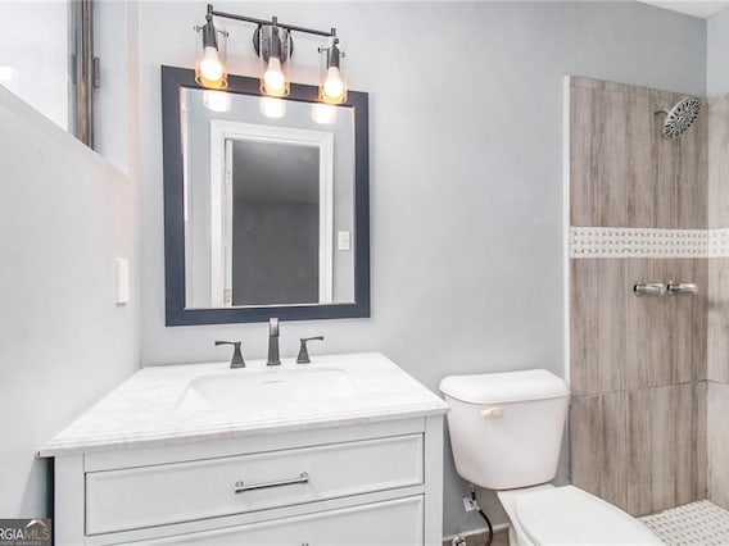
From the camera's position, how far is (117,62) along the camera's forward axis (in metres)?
1.26

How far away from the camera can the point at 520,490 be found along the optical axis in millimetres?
1484

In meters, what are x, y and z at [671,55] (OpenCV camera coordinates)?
(1.51, -1.07, 1.98)

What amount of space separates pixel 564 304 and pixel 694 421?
989mm

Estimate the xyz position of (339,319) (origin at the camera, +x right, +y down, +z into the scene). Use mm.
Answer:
(-92, 176, 1563)

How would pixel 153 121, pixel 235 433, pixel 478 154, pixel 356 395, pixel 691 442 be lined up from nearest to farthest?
pixel 235 433
pixel 356 395
pixel 153 121
pixel 478 154
pixel 691 442

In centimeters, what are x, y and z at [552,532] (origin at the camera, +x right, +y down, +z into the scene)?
(56, 77, 121)

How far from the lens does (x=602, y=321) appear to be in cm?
183

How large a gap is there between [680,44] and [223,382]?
2.59m

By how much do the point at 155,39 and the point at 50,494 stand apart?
1.34m

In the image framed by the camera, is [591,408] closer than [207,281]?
No

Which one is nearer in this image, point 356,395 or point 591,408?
point 356,395

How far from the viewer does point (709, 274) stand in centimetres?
202

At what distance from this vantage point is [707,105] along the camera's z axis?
2.02m

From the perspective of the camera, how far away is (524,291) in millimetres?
1756

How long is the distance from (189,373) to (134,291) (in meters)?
0.32

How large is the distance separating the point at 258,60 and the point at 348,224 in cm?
66

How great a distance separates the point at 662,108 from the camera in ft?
6.31

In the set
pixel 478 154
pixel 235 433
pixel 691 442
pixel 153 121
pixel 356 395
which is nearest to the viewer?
pixel 235 433

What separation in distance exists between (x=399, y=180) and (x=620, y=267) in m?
1.12

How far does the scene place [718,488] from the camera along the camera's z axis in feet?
6.43

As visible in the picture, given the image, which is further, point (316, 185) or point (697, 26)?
point (697, 26)

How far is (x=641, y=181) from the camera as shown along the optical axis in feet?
6.18
